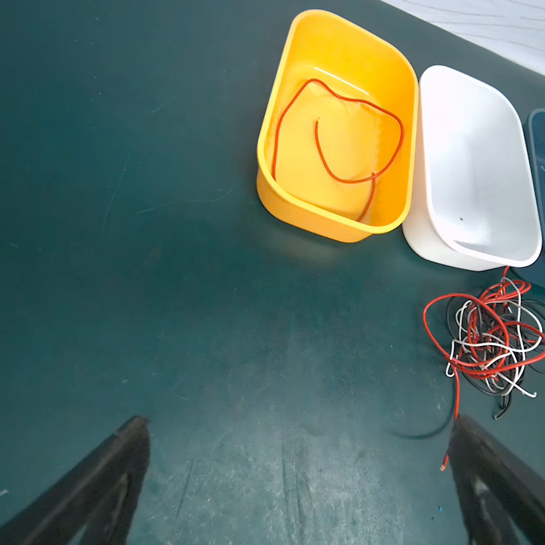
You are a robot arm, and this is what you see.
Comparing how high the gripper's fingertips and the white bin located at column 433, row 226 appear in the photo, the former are lower.
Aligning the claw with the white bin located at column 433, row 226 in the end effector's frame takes 6 inches to the right and 1 inch down.
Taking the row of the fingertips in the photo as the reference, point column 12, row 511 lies below it.
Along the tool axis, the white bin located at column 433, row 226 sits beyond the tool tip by 9 inches.
